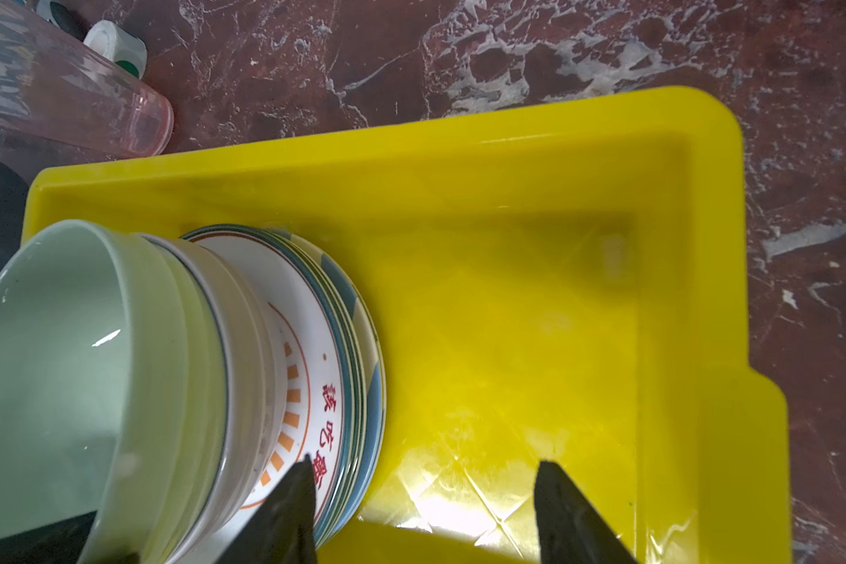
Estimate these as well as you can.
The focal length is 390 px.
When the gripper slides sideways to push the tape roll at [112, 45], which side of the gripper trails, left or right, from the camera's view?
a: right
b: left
a

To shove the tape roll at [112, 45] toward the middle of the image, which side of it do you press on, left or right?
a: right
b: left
b

